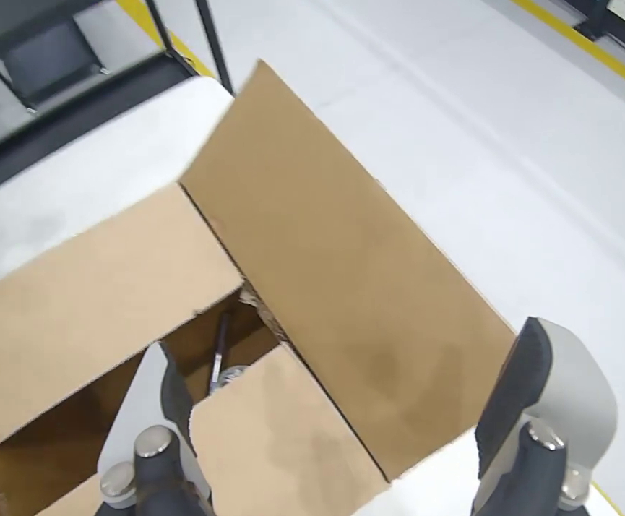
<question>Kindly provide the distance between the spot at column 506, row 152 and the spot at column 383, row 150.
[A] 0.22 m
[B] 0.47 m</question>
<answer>B</answer>
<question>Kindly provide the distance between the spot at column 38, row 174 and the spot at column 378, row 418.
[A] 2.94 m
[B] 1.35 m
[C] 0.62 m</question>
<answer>C</answer>
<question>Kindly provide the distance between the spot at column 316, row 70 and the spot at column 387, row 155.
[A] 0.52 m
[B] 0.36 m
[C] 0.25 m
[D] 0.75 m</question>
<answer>A</answer>
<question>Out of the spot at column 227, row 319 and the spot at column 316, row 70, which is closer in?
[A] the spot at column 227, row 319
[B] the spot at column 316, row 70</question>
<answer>A</answer>
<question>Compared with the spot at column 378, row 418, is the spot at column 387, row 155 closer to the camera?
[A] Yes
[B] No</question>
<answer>B</answer>
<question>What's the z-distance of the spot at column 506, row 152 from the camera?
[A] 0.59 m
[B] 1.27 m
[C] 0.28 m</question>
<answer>B</answer>
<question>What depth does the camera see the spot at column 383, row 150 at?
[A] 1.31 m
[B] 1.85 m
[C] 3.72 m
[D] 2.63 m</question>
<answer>A</answer>
